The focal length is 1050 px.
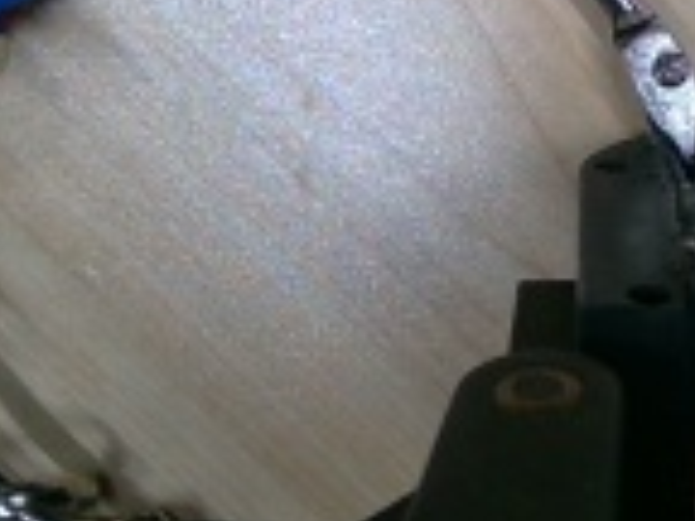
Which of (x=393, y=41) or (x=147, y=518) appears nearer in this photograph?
(x=393, y=41)

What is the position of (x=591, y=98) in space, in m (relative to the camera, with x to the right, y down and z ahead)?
(0.024, -0.016, 0.102)

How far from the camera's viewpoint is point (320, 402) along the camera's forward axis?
0.403 feet

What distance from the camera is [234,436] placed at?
0.13 metres

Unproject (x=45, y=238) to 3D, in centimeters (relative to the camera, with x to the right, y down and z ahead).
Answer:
(-3.1, -0.3, 12.2)

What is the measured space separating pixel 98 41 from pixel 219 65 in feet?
0.04

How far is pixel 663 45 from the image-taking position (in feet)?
0.31

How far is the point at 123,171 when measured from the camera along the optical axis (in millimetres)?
117

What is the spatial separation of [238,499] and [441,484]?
0.07m

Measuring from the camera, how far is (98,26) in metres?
0.11

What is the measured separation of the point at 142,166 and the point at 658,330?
0.06 m

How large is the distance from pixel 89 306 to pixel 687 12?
71 millimetres

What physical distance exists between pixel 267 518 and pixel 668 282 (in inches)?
2.79

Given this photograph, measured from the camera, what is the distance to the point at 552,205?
10.8cm

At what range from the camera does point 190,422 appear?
0.417ft

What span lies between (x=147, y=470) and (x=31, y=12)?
0.05 meters

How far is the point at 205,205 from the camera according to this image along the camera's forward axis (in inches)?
4.58

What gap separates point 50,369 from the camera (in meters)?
0.13

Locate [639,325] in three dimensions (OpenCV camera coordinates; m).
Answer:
(0.020, 0.005, 0.072)
